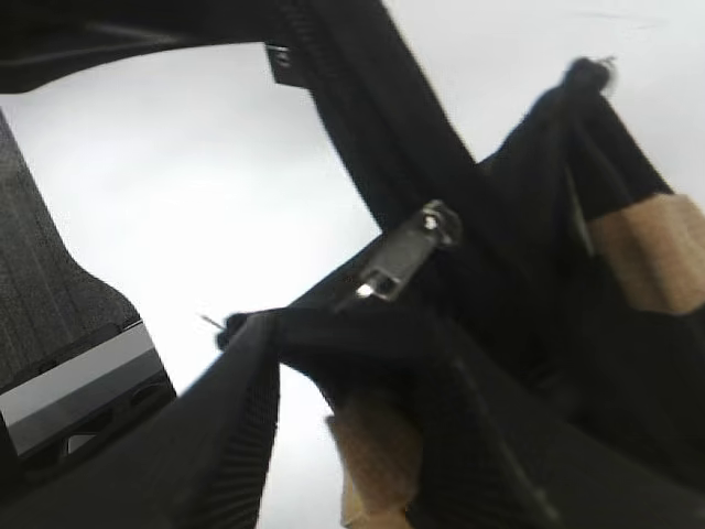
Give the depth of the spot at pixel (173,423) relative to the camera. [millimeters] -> 77 mm
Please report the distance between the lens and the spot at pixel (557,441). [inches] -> 2.9 in
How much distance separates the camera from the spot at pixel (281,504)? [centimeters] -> 32.4 cm
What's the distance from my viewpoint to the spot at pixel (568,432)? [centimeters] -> 7.5 cm
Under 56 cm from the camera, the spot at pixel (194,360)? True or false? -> True
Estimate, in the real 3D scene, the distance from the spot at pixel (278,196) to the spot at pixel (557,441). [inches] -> 10.9 in
